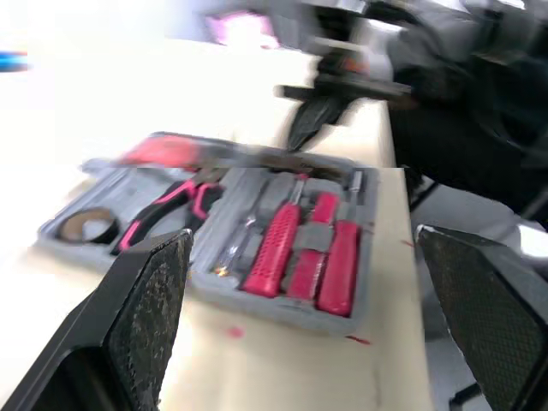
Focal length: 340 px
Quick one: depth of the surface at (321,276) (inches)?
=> 9.2 in
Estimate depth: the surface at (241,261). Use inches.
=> 9.6 in
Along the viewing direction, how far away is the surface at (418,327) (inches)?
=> 8.9 in
